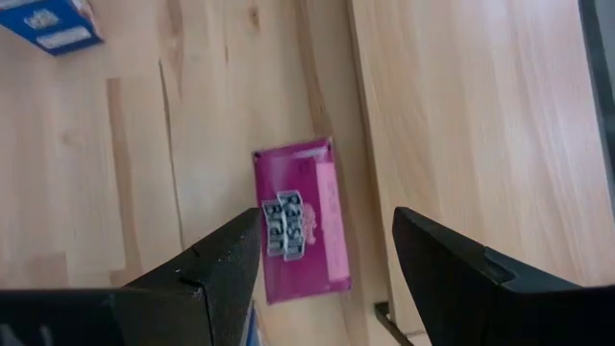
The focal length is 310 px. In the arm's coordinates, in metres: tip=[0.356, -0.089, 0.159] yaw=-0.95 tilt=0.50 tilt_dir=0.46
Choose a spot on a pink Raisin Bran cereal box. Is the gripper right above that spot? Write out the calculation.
Pink Raisin Bran cereal box: at (298, 193)
Going straight down, the gripper lands at: (322, 222)
Offset right in the picture ≈ -0.012 m
Offset up in the picture ≈ 0.013 m
Picture right, in the arm's axes = (cos(yaw), sin(yaw)) = (cos(-0.95), sin(-0.95)) = (0.582, -0.813)
Picture up, in the arm's axes = (-sin(yaw), cos(yaw)) = (0.813, 0.582)
Move = offset right * picture right + offset up * picture up = -0.012 * (0.582, -0.813) + 0.013 * (0.813, 0.582) = (0.004, 0.017) m
New position = tip + move = (0.356, -0.089) + (0.004, 0.017) = (0.360, -0.072) m
Length of the move = sqrt(0.004^2 + 0.017^2) = 0.017 m
Lined up (within 0.02 m)? 0.017 < 0.02, so yes
